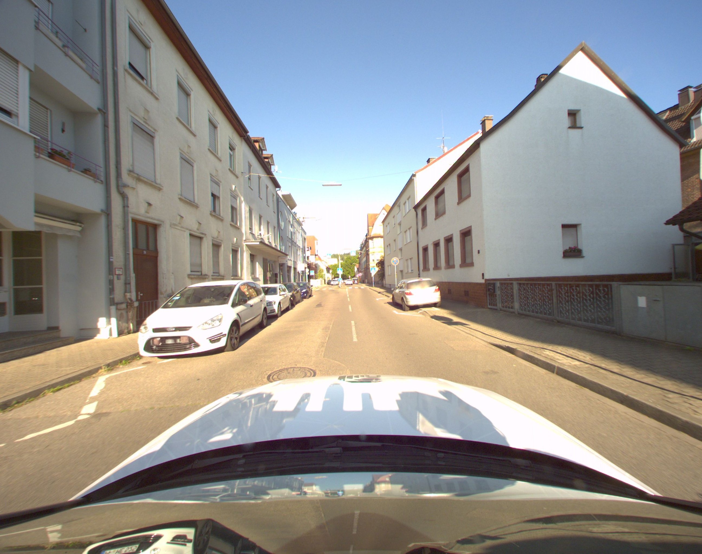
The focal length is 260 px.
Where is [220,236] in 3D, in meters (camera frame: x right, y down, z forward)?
(-7.38, -2.12, 14.37)

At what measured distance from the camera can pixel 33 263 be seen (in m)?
7.13

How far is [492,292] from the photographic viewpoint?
34.5 ft

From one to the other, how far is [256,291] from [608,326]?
916cm

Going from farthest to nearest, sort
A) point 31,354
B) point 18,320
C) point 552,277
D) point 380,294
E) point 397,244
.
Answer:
point 397,244 > point 380,294 > point 552,277 > point 18,320 > point 31,354

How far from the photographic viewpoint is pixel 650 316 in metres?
4.99

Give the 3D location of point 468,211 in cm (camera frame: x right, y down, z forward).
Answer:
(529, -297, 1235)

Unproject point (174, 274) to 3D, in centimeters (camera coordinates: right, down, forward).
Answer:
(-714, -3, 1034)

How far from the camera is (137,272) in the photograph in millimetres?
8682

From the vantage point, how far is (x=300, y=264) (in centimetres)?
4271

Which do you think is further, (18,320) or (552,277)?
(552,277)

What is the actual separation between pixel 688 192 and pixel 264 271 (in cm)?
2894

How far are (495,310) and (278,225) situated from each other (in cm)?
2301

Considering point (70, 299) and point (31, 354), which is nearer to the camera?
point (31, 354)

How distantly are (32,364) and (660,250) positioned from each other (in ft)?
70.4

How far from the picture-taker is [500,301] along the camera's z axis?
33.1ft

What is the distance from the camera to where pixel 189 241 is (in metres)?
11.6

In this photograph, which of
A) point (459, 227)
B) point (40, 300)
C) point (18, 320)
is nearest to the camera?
point (18, 320)

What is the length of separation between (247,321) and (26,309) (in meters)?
5.70

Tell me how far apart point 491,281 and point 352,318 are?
234 inches

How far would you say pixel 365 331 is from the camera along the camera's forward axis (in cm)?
756

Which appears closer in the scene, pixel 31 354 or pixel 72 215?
pixel 31 354

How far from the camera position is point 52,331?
6.52 m
